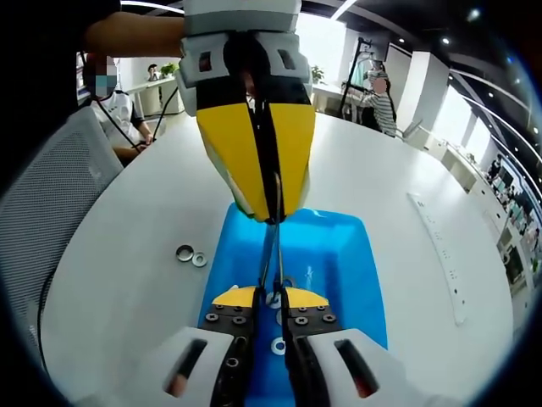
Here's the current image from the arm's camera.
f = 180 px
<question>What's the distance from my viewpoint to the spot at (387, 120)? No need to be exact.</question>
<answer>I'd estimate 153 centimeters.</answer>
<question>what's the real distance the spot at (253, 181) to the spot at (323, 57)
No need to be exact.</question>
<answer>Close to 405 centimeters.</answer>
<question>If I'm looking through this camera, how far away is the spot at (253, 181)? No need to be exact.</question>
<answer>Estimated at 6 centimeters.</answer>
<question>More than 43 centimeters between the camera and the spot at (292, 248)?</question>
<answer>no</answer>
<question>Quick one: depth of the spot at (250, 254)? No need to be exact.</question>
<answer>About 17 centimeters.</answer>
<question>Using depth, how far is the spot at (407, 284) from the spot at (250, 254)? No need to be exact.</question>
<answer>Roughly 20 centimeters in a straight line.</answer>
<question>Please compute the straight-line distance between the spot at (373, 240) and the spot at (387, 120). No need to be exact.</question>
<answer>Around 204 centimeters, point to point.</answer>
<question>Need to know if the spot at (323, 57) is further from the camera than the spot at (407, 284).</question>
<answer>yes</answer>
